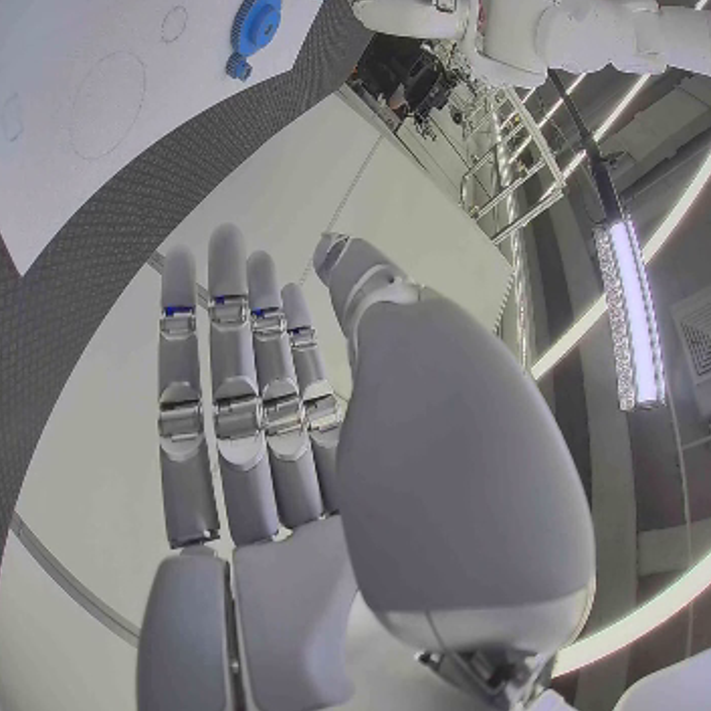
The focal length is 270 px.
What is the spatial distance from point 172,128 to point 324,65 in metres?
0.392

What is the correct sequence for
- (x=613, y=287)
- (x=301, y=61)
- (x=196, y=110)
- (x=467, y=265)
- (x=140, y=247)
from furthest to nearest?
(x=467, y=265), (x=613, y=287), (x=301, y=61), (x=140, y=247), (x=196, y=110)

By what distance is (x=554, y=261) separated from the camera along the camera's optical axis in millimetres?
2501

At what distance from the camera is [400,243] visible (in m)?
1.345

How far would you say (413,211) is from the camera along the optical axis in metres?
1.320

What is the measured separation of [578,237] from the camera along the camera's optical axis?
2.260m

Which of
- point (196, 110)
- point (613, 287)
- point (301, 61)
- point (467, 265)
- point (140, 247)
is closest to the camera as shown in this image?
point (196, 110)

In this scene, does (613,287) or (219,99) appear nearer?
(219,99)

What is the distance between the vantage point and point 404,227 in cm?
133.2

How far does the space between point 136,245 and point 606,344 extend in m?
2.997

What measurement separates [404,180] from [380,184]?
0.129 meters

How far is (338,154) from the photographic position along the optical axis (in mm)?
1214

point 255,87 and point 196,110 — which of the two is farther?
point 255,87

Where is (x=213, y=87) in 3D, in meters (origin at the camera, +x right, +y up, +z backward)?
(-0.150, 0.219, -0.211)

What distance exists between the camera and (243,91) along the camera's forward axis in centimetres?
27.0

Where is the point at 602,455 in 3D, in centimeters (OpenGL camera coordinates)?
(208.5, -69.4, -168.8)

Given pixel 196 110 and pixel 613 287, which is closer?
pixel 196 110

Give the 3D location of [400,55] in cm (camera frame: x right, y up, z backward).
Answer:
(28.5, 165.1, -143.7)

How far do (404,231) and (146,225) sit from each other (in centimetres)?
124.9

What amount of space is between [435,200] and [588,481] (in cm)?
224.7

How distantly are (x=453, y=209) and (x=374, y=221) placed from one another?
1.422 feet

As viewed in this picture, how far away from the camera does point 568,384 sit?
2.165 m

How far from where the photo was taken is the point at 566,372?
7.289 ft
